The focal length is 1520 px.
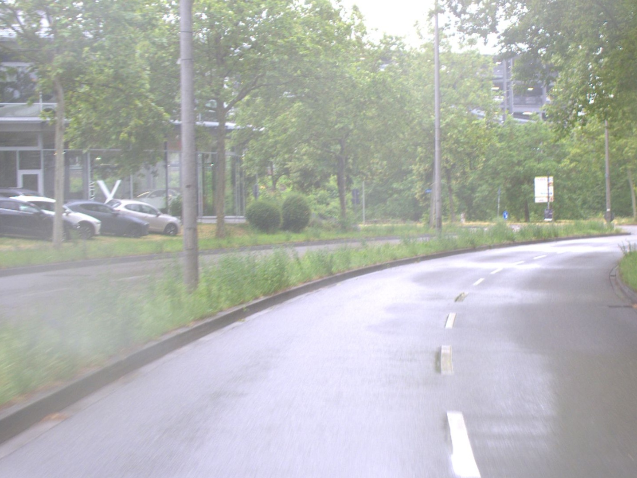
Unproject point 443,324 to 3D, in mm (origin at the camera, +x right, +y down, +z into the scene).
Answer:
(1713, 1168, 20839)

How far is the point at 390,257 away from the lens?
131 feet

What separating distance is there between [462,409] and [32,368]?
3375mm

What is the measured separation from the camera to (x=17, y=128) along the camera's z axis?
243 feet

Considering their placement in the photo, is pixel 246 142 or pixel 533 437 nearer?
pixel 533 437

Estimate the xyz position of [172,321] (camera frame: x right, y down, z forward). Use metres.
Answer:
(-1.69, 0.95, 17.60)

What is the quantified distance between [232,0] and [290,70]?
10.9 feet

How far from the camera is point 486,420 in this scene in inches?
449

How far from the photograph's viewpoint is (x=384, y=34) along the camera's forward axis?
74.8 meters

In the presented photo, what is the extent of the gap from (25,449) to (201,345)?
7463mm

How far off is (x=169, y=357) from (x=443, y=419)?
16.2ft

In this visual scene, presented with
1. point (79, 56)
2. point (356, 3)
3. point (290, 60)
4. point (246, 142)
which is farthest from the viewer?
point (246, 142)

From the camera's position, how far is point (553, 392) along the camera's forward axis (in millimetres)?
13310

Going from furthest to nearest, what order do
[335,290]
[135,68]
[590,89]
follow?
[590,89], [135,68], [335,290]

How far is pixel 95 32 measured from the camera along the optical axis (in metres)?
41.6

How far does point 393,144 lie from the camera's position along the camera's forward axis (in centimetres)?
7705

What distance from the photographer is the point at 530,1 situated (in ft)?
133

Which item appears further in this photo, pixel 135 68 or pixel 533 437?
pixel 135 68

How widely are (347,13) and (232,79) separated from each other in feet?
23.0

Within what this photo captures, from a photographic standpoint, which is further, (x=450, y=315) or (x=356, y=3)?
(x=356, y=3)

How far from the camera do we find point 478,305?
82.3 feet

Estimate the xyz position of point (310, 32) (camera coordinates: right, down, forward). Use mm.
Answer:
(-315, -7541, 55716)

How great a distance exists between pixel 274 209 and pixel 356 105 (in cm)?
1007
